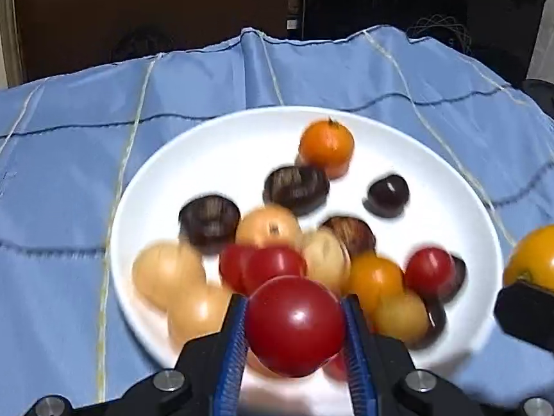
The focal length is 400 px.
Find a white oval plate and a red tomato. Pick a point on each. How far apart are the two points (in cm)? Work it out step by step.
White oval plate: pixel (197, 153), depth: about 29.8 cm
Red tomato: pixel (296, 325), depth: about 10.2 cm
Difference in the image plane: about 10.6 cm
Depth difference = 29.8 - 10.2 = 19.6 cm
Total distance = sqrt(difference in the image plane^2 + depth difference^2) = sqrt(10.6^2 + 19.6^2) = 22.3 cm
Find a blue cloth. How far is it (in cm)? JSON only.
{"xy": [30, 147], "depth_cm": 33.4}
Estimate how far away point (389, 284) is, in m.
0.209
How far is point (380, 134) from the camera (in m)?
0.327
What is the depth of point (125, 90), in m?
0.404
